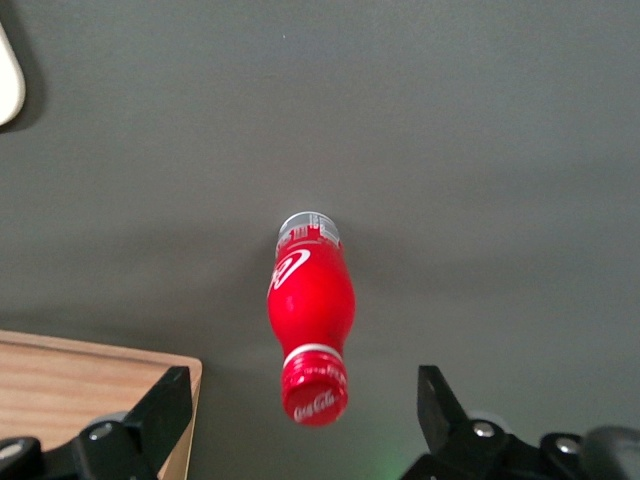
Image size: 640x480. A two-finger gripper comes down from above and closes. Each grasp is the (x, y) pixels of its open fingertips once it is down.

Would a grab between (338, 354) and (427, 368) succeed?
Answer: No

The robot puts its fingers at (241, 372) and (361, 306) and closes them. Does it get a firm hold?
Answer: Yes

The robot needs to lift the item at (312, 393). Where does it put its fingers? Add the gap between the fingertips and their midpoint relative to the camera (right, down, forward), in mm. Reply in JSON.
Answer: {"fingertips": [[257, 341], [363, 330]], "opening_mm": 50, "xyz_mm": [-6, 45, 182]}

